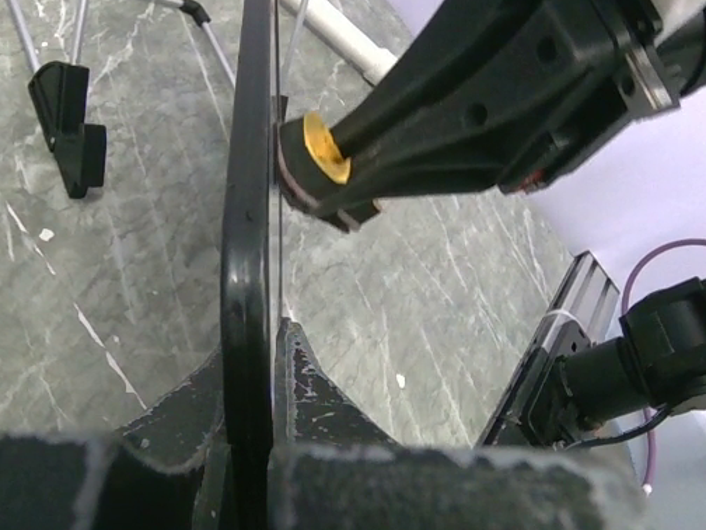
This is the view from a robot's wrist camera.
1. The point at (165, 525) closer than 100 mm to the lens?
Yes.
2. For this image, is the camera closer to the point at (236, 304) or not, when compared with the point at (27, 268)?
Yes.
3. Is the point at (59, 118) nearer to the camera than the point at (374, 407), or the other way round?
Looks like the point at (59, 118).
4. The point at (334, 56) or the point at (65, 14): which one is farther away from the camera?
The point at (334, 56) sits farther back.
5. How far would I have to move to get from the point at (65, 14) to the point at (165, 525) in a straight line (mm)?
Just about 394 mm.
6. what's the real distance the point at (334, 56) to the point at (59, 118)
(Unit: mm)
Close to 336 mm.
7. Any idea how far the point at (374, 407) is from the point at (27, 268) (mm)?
Approximately 221 mm.
